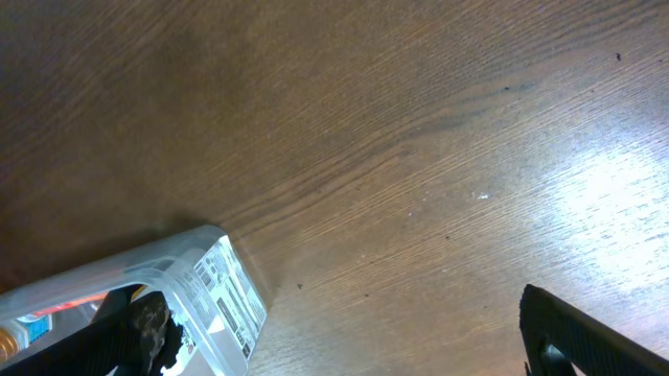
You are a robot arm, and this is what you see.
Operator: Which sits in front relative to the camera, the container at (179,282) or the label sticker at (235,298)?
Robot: The container.
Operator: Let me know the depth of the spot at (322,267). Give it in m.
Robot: 0.307 metres.
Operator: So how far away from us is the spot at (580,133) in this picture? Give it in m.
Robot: 0.239 metres.
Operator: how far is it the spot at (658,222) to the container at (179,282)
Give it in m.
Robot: 0.349 metres.
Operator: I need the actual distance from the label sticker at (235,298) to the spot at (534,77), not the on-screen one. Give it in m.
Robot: 0.270 metres.
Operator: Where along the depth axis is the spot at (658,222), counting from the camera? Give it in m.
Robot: 0.253 metres.
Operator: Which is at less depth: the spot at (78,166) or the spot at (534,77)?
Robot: The spot at (534,77).
